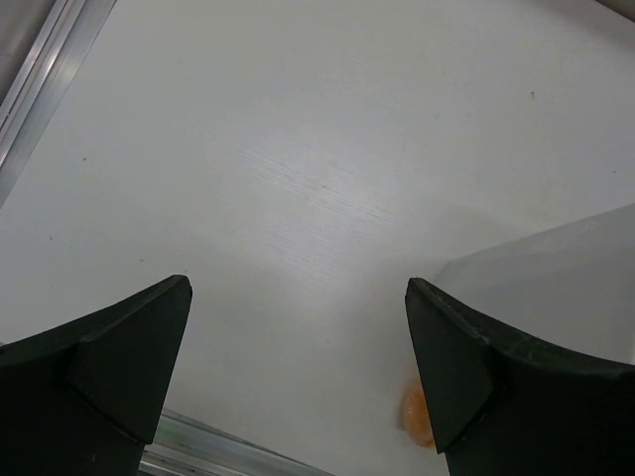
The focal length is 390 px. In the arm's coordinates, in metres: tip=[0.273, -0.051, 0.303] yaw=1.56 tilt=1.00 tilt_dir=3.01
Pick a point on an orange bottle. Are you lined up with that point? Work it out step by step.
Orange bottle: pixel (417, 412)
Where the gripper would land if lowered vertically: (259, 284)
Error right in the image ≈ 0.170 m
Error up in the image ≈ -0.137 m
Image right, in the arm's axes = (cos(yaw), sin(yaw)) = (cos(1.56), sin(1.56)) = (0.011, 1.000)
Image up, in the arm's axes = (-sin(yaw), cos(yaw)) = (-1.000, 0.011)
Move = error right × image right + error up × image up = 0.170 × (0.011, 1.000) + (-0.137) × (-1.000, 0.011) = (0.139, 0.168) m
Goal = tip + move = (0.273, -0.051) + (0.139, 0.168) = (0.412, 0.117) m
Distance to move = √(0.139² + 0.168²) = 0.218 m
Lined up (within 0.02 m)? 0.218 ≥ 0.02, so no
